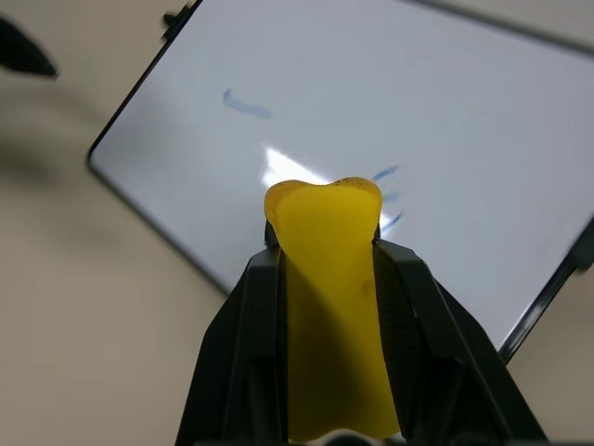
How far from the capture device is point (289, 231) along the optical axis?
9.6 centimetres

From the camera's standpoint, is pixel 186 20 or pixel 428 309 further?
pixel 186 20

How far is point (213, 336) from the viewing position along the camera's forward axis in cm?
6.5

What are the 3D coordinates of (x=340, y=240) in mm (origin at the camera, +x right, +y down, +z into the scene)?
(13, 5, 96)

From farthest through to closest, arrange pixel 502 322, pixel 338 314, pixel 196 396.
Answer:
1. pixel 502 322
2. pixel 338 314
3. pixel 196 396

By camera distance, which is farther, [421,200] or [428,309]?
[421,200]

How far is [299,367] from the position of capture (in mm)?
89

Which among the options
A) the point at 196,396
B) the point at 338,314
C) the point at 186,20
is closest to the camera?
the point at 196,396

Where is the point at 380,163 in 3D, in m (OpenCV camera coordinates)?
(0.045, -0.031, 0.188)

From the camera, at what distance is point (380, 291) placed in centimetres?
9.0

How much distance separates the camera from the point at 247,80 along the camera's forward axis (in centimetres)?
23.1

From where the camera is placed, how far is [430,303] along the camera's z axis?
0.07 meters

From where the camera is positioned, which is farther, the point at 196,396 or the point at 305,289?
the point at 305,289

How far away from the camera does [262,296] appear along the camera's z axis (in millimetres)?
71

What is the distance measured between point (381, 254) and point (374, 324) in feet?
0.06

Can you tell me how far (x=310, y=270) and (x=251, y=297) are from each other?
1.07 inches

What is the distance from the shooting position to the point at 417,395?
0.218ft

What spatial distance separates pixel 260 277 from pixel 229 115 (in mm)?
175

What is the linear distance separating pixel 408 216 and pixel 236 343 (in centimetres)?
13.2

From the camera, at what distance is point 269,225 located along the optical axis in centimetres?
10.2

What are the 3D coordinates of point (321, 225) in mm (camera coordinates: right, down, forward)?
(8, 1, 97)

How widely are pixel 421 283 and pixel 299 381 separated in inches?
1.52
